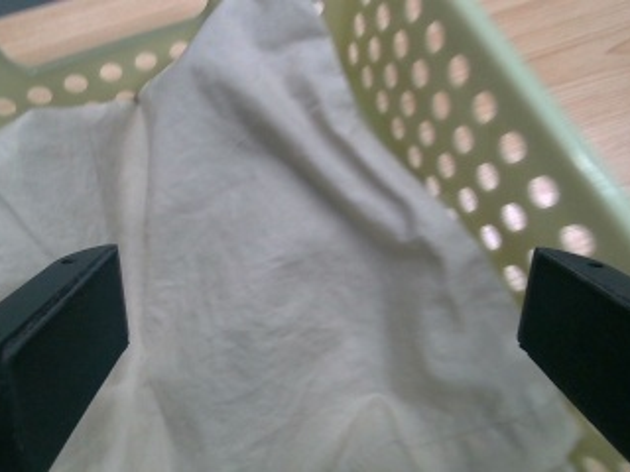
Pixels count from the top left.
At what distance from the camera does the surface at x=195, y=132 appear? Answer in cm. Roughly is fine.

16

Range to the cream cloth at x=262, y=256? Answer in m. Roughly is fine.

0.15

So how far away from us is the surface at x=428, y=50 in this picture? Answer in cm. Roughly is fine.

15

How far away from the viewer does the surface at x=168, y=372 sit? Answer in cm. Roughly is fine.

14

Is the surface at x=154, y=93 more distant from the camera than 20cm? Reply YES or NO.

NO

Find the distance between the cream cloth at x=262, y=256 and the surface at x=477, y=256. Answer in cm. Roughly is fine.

7

